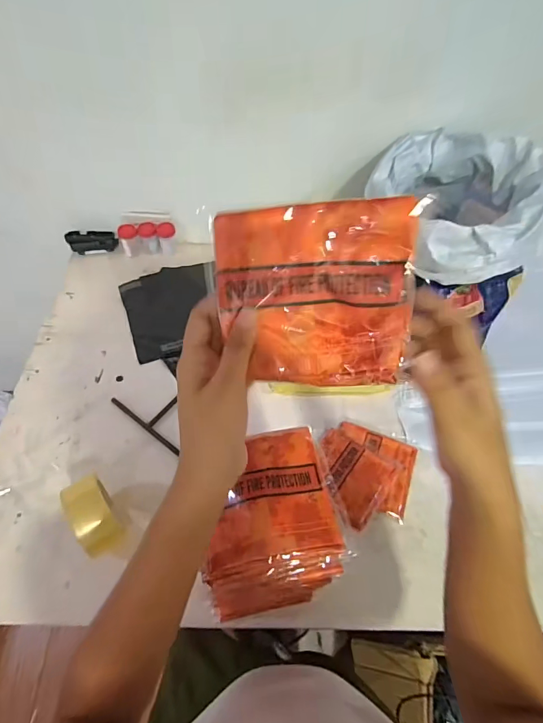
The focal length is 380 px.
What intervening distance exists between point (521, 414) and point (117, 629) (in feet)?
2.849

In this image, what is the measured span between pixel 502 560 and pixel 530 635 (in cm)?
6.8

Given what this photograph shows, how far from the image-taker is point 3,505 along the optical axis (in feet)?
1.791

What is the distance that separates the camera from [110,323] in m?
0.774

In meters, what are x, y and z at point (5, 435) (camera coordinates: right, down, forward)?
(-0.465, 0.130, 0.616)

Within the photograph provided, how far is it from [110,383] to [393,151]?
2.234 ft

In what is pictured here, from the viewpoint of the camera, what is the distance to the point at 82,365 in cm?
71.2

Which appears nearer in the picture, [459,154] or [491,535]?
[491,535]

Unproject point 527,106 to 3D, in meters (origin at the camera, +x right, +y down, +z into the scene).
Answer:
(0.757, -0.760, 1.195)

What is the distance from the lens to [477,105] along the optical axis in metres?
1.300

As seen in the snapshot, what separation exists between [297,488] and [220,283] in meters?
0.221

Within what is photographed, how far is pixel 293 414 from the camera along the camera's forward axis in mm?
683

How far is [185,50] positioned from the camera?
63.6 cm

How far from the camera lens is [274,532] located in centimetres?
33.2

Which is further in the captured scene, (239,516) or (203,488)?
(239,516)

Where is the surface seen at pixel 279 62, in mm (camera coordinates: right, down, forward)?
(11, -508, 647)

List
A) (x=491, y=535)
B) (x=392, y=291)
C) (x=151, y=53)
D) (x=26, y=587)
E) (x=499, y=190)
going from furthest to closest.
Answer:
(x=499, y=190), (x=151, y=53), (x=26, y=587), (x=491, y=535), (x=392, y=291)

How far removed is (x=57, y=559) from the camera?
0.523 meters

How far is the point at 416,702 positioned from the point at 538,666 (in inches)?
25.18

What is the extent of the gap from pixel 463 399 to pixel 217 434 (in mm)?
158

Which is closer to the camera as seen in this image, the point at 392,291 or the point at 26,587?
the point at 392,291

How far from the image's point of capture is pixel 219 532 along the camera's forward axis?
33.8 cm

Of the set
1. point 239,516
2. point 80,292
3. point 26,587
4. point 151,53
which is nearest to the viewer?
point 239,516
